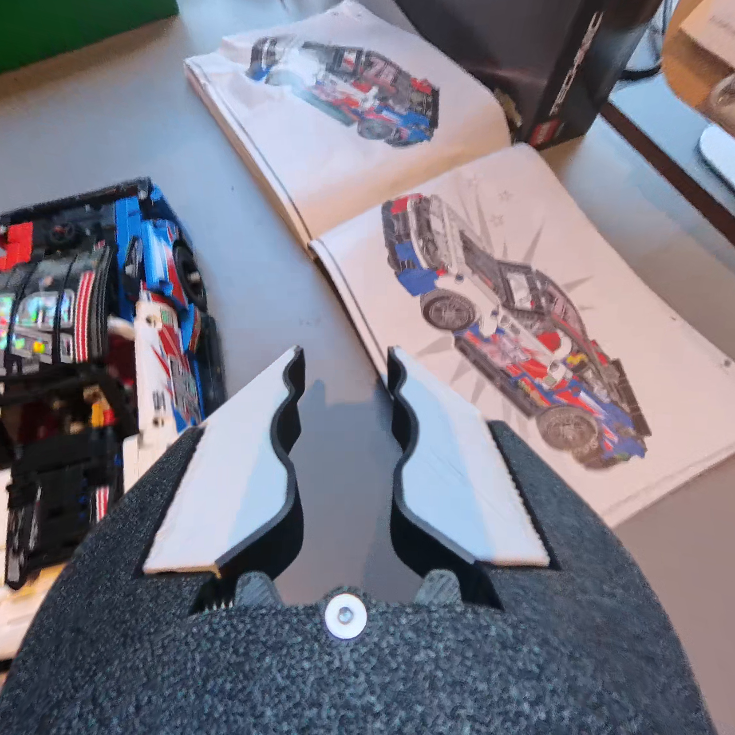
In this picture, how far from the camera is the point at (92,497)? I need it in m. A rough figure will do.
It's roughly 0.16 meters from the lens.
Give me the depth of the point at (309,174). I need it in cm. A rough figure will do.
The camera is 28 centimeters from the point at (309,174).
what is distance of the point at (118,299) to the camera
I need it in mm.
The camera is 210 millimeters from the point at (118,299).
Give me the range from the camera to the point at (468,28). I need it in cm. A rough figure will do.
About 32 centimeters from the camera.
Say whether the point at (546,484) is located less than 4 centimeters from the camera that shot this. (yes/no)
No
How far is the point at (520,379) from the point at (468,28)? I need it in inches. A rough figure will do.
They're about 12 inches apart.
